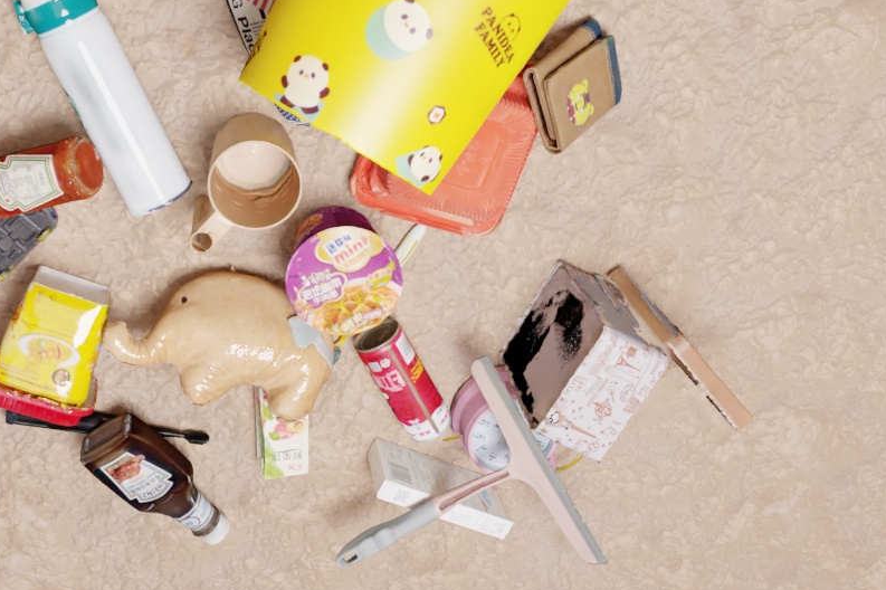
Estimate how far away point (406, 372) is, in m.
1.060
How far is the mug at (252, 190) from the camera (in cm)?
95.5
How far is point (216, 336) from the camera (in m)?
0.969
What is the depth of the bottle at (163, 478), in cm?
110.1
